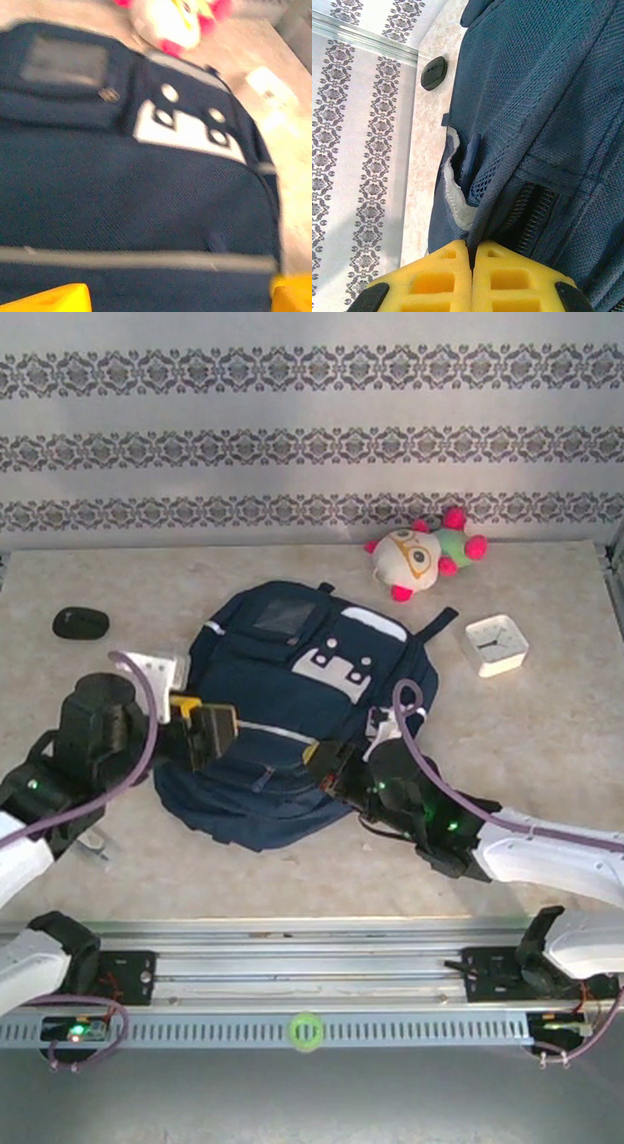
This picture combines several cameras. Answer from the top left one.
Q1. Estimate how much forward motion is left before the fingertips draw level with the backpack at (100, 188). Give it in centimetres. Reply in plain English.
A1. Moving straight along its axis, the tool tip reaches the level of the backpack at (100, 188) after 15.0 centimetres.

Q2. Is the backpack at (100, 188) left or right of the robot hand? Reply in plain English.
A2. With respect to the fingers, the backpack at (100, 188) is located on the left.

